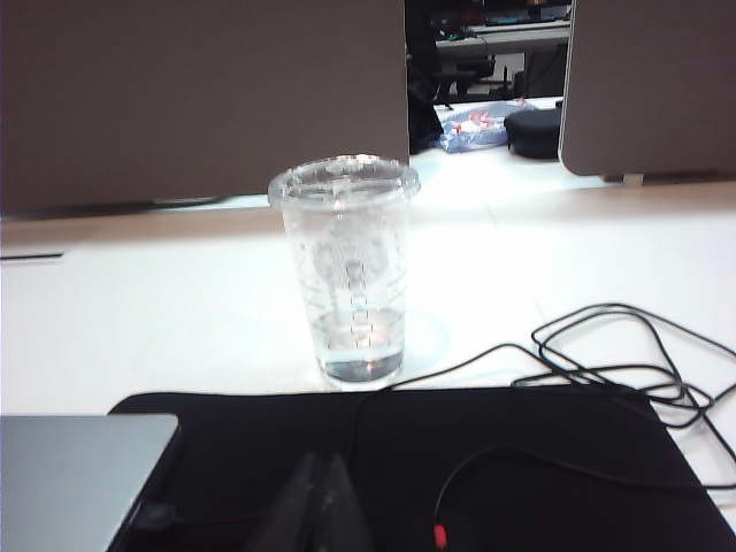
[request] Estimate depth: the spot at pixel (x=290, y=86). Measure in centimeters. Number only.
[reply] 66.0
[request] The spot at pixel (x=474, y=342) or the spot at pixel (x=140, y=224): which one is nearer the camera?
[reply] spot at pixel (x=474, y=342)
[request] Next, the distance between the black mat @ (x=518, y=461) and the spot at pixel (x=631, y=389). Measure in centimeters. Number only. Don't guess: give absent if it isn't shown.
[reply] 10.4
